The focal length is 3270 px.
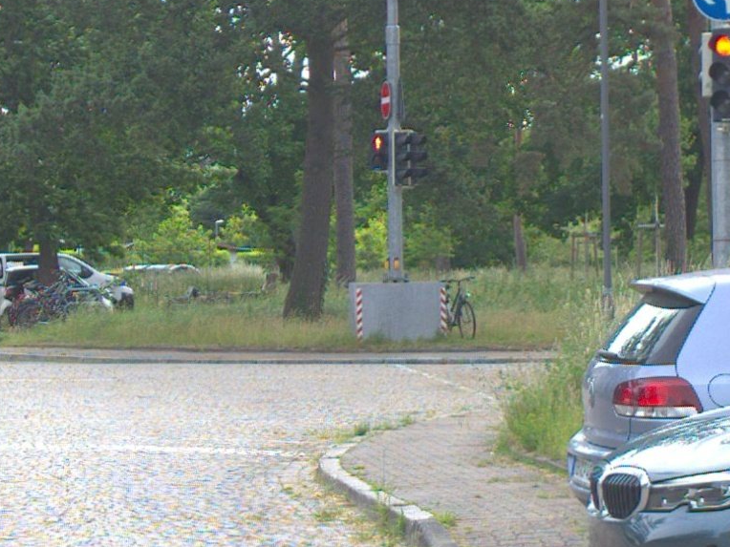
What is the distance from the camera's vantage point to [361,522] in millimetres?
19797

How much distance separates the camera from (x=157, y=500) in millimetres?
21229

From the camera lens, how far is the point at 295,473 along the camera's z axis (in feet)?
81.4

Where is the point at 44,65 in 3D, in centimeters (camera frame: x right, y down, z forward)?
(-678, -439, 6925)

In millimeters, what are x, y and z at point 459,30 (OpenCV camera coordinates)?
(1562, -4024, 54719)

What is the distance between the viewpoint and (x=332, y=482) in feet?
77.2

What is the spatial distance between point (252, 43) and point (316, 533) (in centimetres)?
3946

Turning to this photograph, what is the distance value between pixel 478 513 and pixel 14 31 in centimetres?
5307

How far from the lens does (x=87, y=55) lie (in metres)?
68.9

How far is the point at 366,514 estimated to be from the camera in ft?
65.7

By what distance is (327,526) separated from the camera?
64.1ft

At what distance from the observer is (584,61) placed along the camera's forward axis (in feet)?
179

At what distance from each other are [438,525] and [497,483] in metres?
3.33

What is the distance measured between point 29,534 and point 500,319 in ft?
134

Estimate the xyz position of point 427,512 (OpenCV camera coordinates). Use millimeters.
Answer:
(361, 1372, 18929)

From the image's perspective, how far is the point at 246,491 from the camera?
22.6 m
